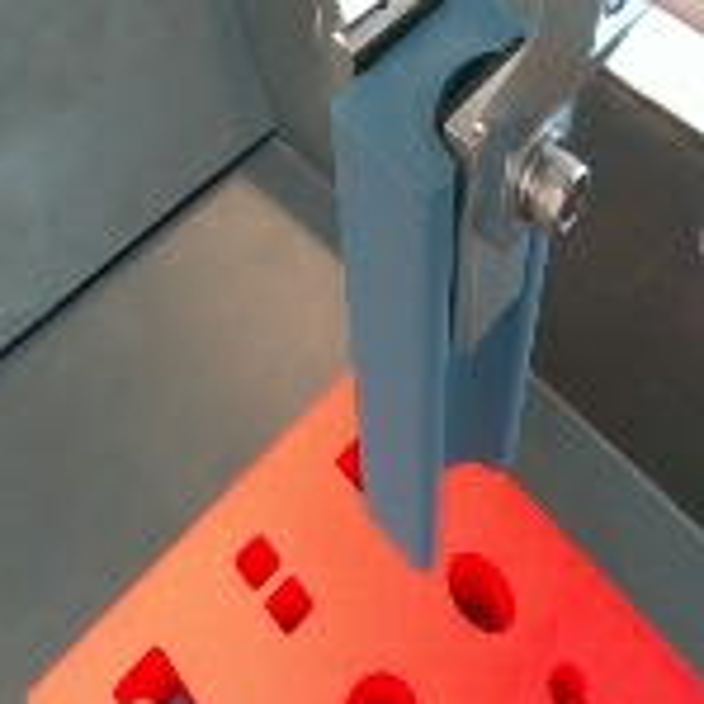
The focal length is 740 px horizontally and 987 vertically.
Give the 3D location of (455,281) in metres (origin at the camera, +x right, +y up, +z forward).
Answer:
(0.019, 0.009, 0.132)

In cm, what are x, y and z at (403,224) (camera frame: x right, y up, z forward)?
(0.9, 1.6, 12.2)

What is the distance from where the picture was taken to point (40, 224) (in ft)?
1.656

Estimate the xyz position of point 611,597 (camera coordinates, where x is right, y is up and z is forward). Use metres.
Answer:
(0.127, -0.090, 0.347)

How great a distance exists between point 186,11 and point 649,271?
1.185 ft

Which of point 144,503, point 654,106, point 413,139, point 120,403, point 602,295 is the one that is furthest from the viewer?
point 120,403

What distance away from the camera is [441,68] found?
12.8 cm

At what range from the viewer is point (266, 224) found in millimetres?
544

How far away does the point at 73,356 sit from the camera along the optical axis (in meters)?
0.492

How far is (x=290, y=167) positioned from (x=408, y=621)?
0.310m

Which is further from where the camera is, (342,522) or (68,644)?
(68,644)

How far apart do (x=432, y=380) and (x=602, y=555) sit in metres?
0.309

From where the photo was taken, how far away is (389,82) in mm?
127

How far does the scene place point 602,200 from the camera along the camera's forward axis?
1.273ft

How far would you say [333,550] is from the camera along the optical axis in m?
0.366

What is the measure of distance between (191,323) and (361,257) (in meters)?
0.382

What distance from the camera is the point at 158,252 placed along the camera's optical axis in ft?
1.753

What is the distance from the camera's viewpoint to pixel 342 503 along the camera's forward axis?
1.242ft

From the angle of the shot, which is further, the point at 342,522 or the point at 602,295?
the point at 602,295

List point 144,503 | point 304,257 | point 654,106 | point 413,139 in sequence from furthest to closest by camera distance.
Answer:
point 304,257
point 144,503
point 654,106
point 413,139

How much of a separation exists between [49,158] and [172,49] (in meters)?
0.107

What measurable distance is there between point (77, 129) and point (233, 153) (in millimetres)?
111

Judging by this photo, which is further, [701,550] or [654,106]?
[701,550]
